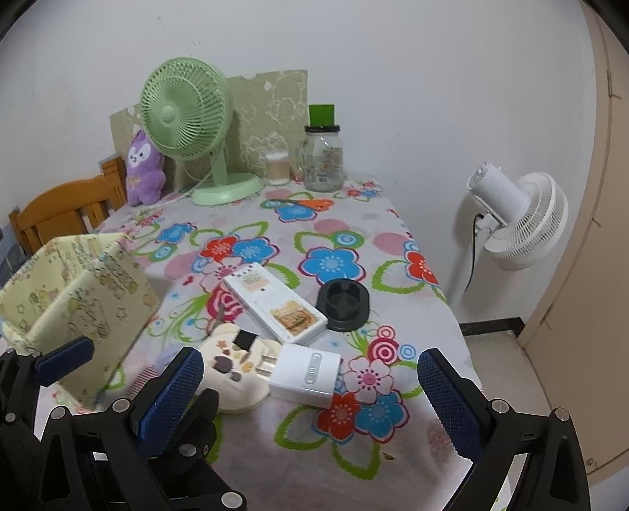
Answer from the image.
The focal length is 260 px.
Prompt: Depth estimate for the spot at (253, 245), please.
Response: 367 mm

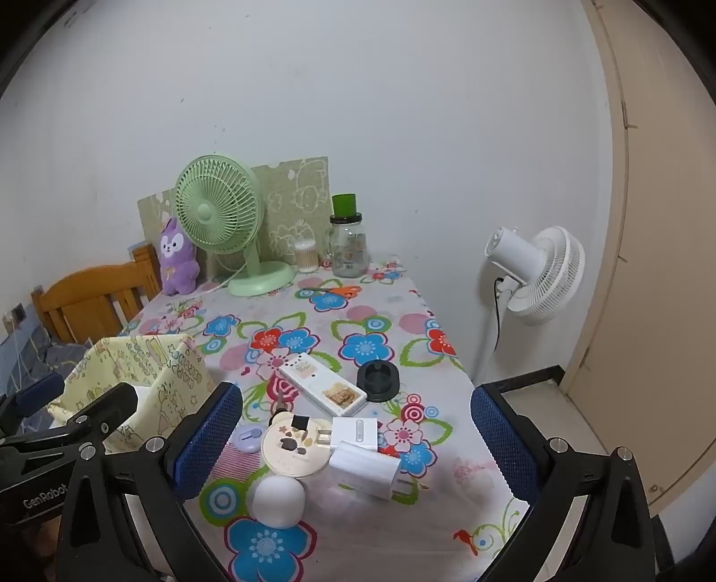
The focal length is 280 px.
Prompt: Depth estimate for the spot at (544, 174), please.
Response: 672 mm

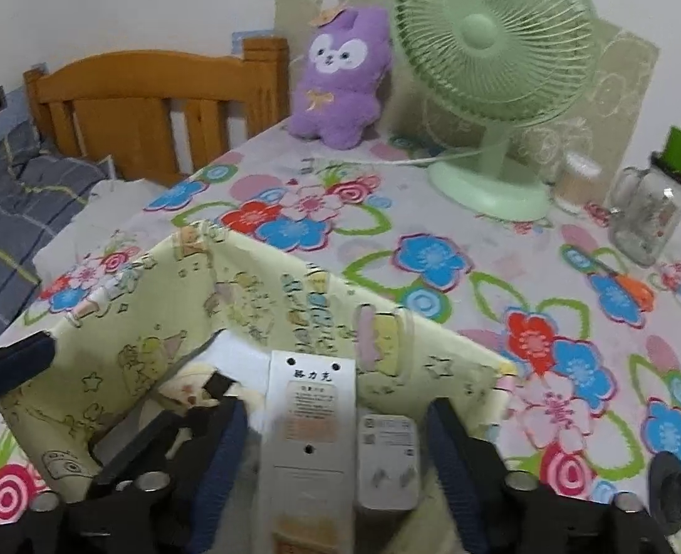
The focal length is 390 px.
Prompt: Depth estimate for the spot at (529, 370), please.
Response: 275 mm

